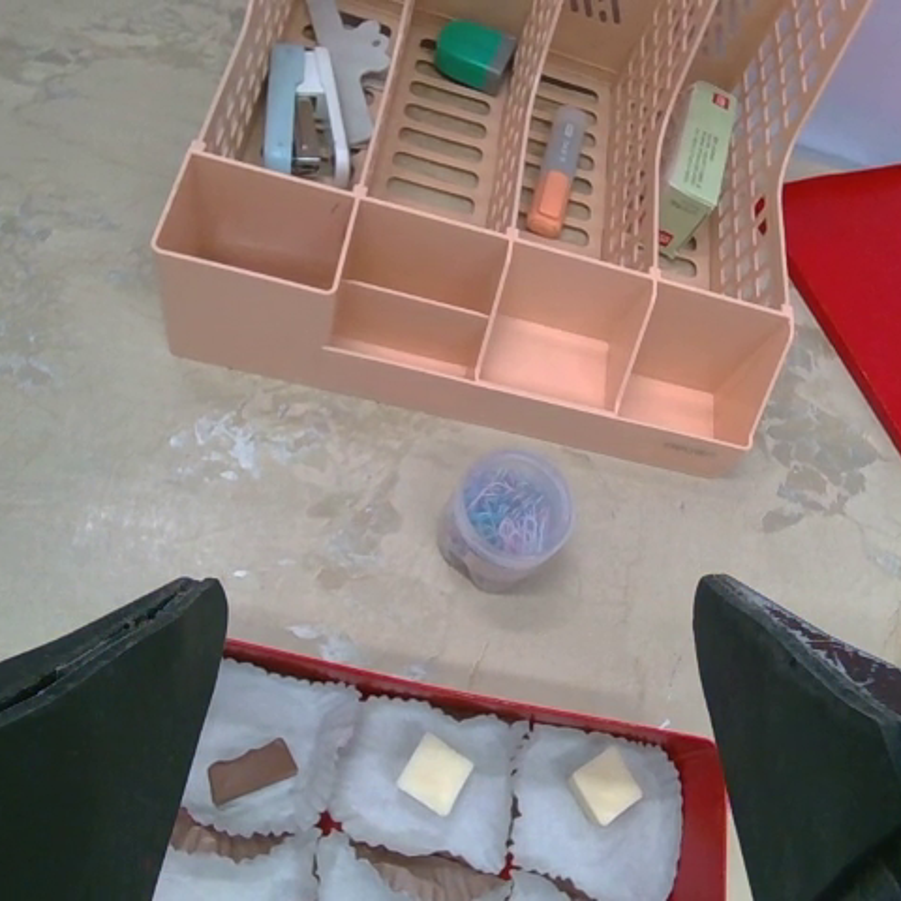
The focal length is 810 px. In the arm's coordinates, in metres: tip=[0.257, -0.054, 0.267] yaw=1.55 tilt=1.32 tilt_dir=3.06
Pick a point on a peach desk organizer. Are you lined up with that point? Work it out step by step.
Peach desk organizer: pixel (378, 291)
Where the gripper would land if it went straight down: (342, 760)
Error right in the picture ≈ -0.007 m (measured in the arm's xy plane; from this camera angle, the point appears right of the landing spot)
Error up in the picture ≈ 0.220 m
Picture right, in the arm's axes = (cos(yaw), sin(yaw)) = (cos(1.55), sin(1.55)) = (0.021, 1.000)
Picture up, in the arm's axes = (-sin(yaw), cos(yaw)) = (-1.000, 0.021)
Move = error right * picture right + error up * picture up = -0.007 * (0.021, 1.000) + 0.220 * (-1.000, 0.021) = (-0.220, -0.002) m
Target = tip + move = (0.257, -0.054) + (-0.220, -0.002) = (0.037, -0.056) m
Distance to move = sqrt((-0.220)^2 + (-0.002)^2) = 0.220 m
Lined up (within 0.02 m)? 0.220 >= 0.02, so no
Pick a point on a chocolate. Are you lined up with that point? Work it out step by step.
Chocolate: pixel (244, 774)
Where the gripper would land if it went straight down: (342, 760)
Error right in the picture ≈ -0.040 m
Error up in the picture ≈ -0.007 m
Picture right, in the arm's axes = (cos(yaw), sin(yaw)) = (cos(1.55), sin(1.55)) = (0.021, 1.000)
Picture up, in the arm's axes = (-sin(yaw), cos(yaw)) = (-1.000, 0.021)
Move = error right * picture right + error up * picture up = -0.040 * (0.021, 1.000) + (-0.007) * (-1.000, 0.021) = (0.006, -0.040) m
Target = tip + move = (0.257, -0.054) + (0.006, -0.040) = (0.263, -0.094) m
Distance to move = sqrt(0.006^2 + (-0.040)^2) = 0.040 m
Lined up (within 0.02 m)? 0.040 >= 0.02, so no
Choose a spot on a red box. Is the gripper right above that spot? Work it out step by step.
Red box: pixel (693, 751)
Where the gripper would land if it went straight down: (342, 760)
Error right in the picture ≈ 0.159 m
Error up in the picture ≈ 0.007 m
Picture right, in the arm's axes = (cos(yaw), sin(yaw)) = (cos(1.55), sin(1.55)) = (0.021, 1.000)
Picture up, in the arm's axes = (-sin(yaw), cos(yaw)) = (-1.000, 0.021)
Move = error right * picture right + error up * picture up = 0.159 * (0.021, 1.000) + 0.007 * (-1.000, 0.021) = (-0.004, 0.159) m
Target = tip + move = (0.257, -0.054) + (-0.004, 0.159) = (0.253, 0.105) m
Distance to move = sqrt((-0.004)^2 + 0.159^2) = 0.159 m
Lined up (within 0.02 m)? 0.159 >= 0.02, so no
